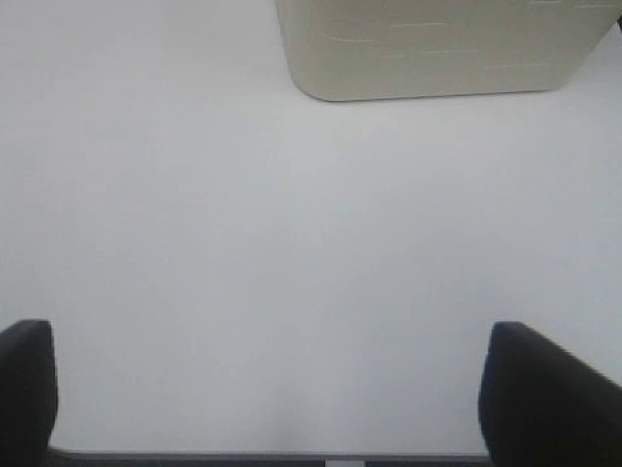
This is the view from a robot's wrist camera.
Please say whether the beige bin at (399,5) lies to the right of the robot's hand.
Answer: yes
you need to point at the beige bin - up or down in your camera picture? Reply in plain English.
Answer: Shift up, then it points at the beige bin.
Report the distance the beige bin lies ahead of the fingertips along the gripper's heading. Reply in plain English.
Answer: 0.277 m or so.
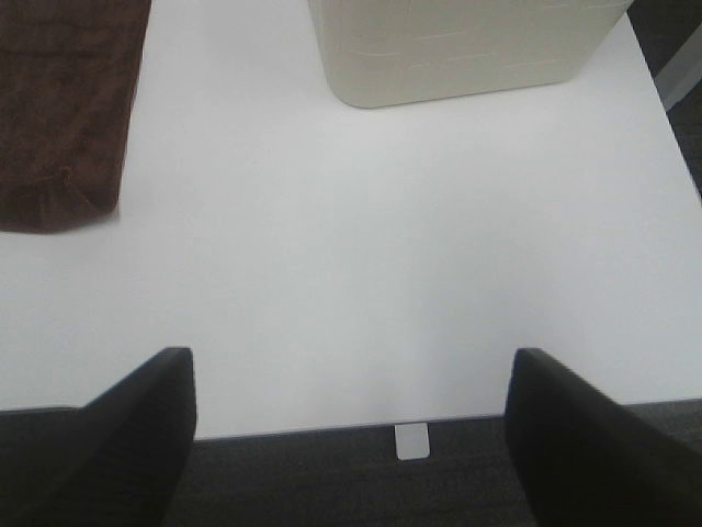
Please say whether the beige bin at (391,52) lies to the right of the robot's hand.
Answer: yes
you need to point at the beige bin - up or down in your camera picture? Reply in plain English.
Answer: Shift up, then it points at the beige bin.
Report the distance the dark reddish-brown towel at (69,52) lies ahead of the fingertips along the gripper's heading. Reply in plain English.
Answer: 0.359 m or so.
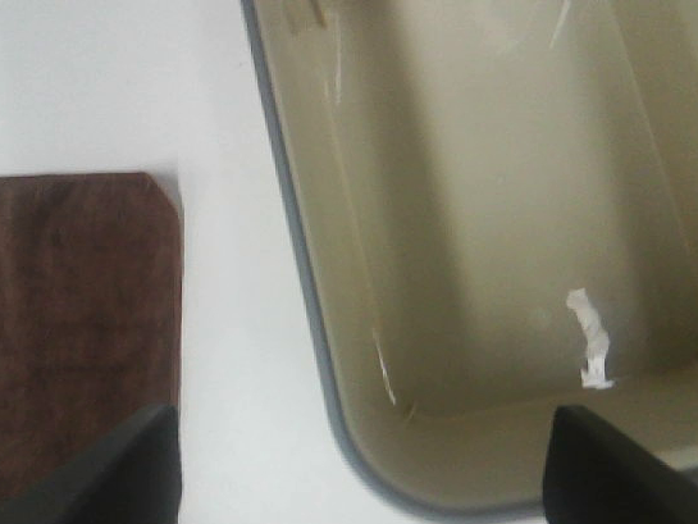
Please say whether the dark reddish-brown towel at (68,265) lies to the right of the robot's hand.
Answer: no
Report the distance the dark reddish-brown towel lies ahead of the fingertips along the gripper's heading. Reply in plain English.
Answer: 0.324 m or so.
